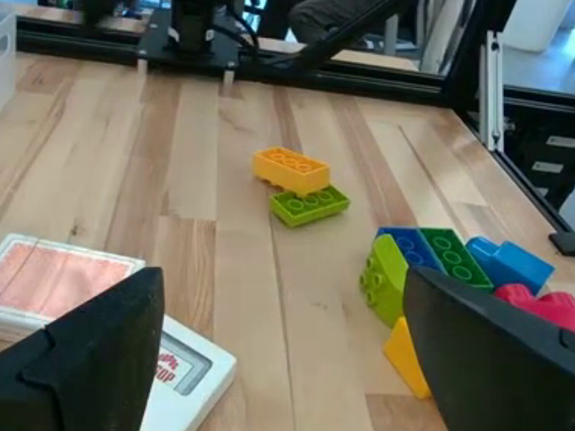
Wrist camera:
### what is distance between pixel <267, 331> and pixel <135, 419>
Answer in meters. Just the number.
0.23

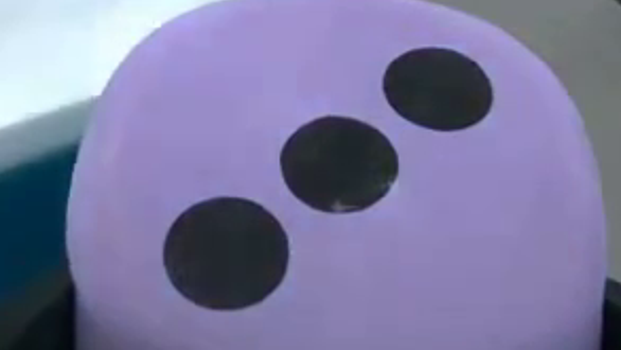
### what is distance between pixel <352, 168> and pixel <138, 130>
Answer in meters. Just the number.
0.03

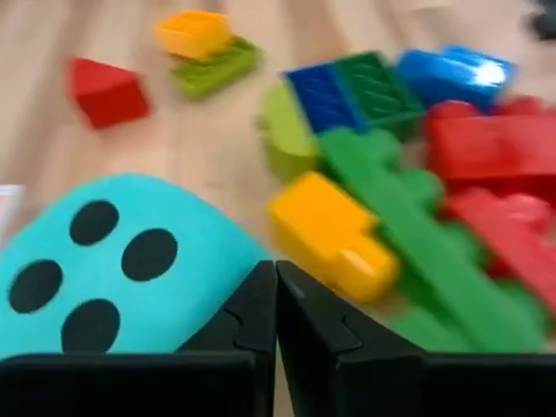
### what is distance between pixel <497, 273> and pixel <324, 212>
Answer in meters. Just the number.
0.07

